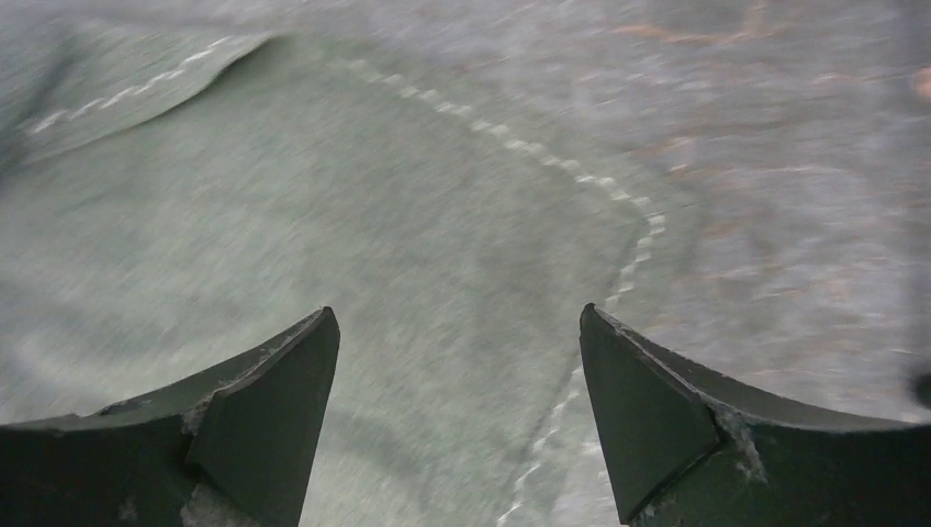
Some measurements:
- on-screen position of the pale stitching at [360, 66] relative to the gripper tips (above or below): above
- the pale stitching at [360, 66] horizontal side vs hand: left
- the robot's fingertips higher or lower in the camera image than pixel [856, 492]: higher
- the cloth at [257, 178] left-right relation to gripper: left
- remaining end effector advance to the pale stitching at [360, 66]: 186 mm
